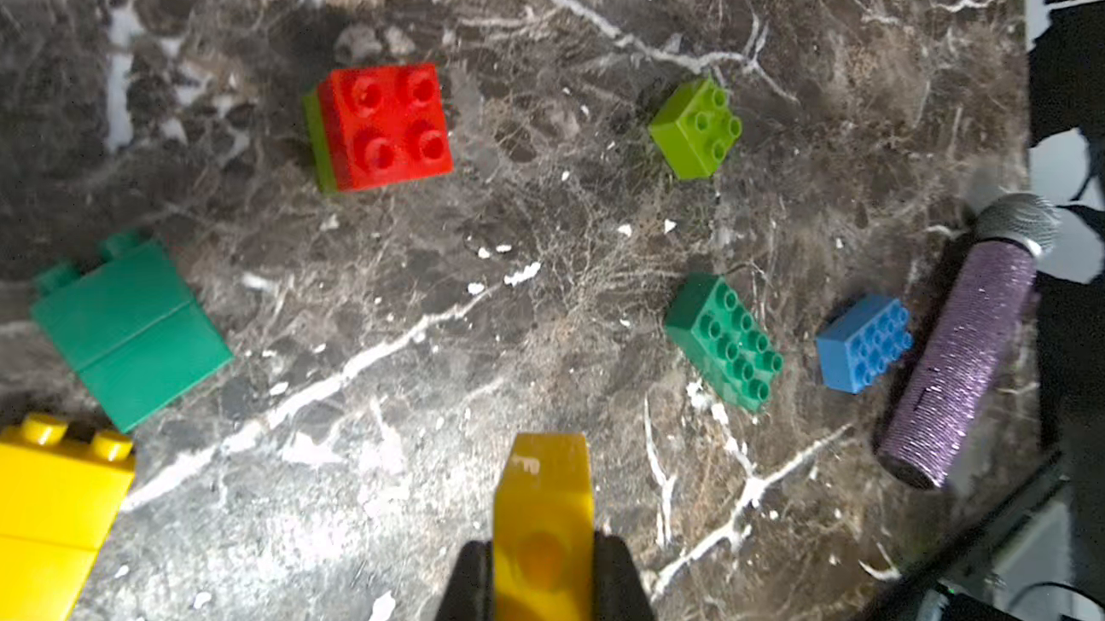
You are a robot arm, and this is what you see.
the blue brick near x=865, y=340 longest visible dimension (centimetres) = 6.8
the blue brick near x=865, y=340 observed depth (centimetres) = 34.2
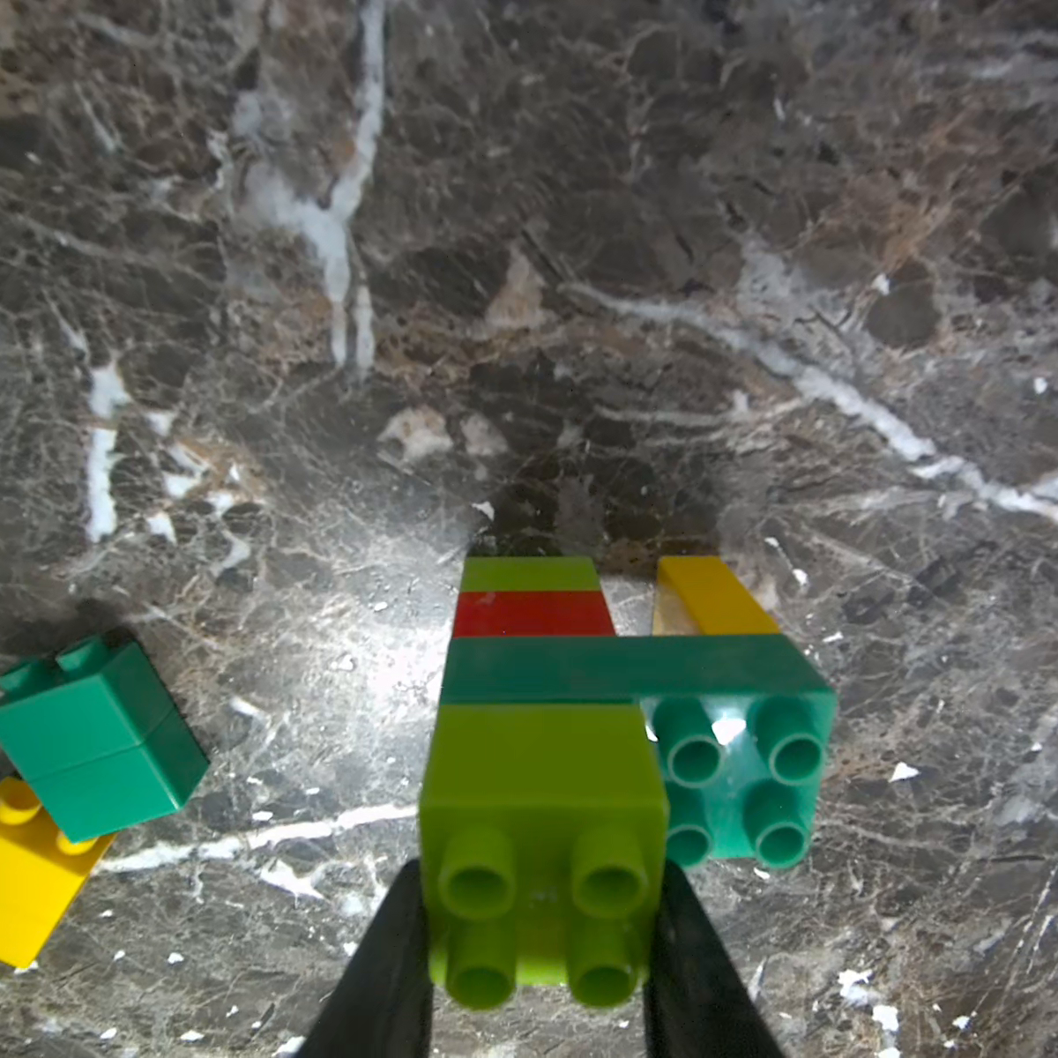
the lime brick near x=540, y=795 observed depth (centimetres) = 7.7
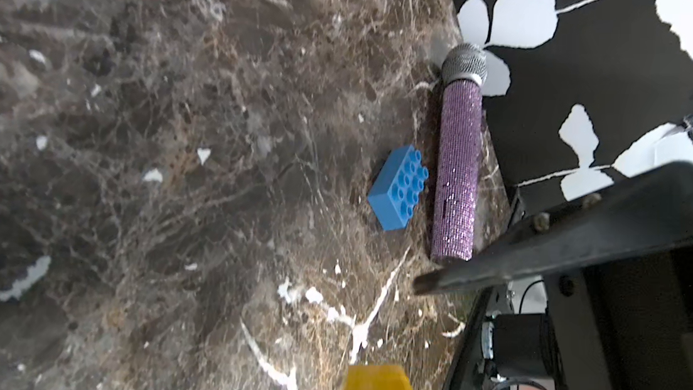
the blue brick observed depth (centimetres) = 32.3
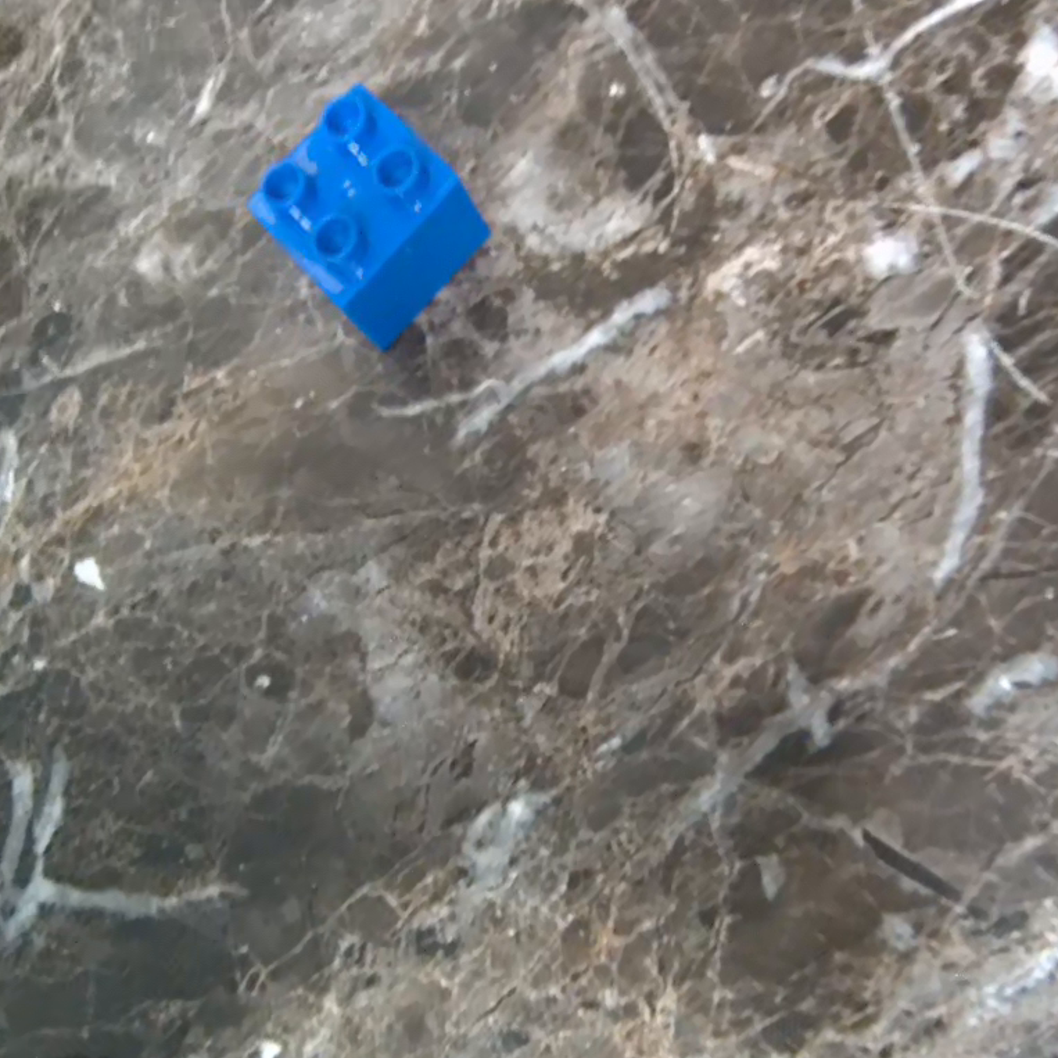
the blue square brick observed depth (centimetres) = 17.7
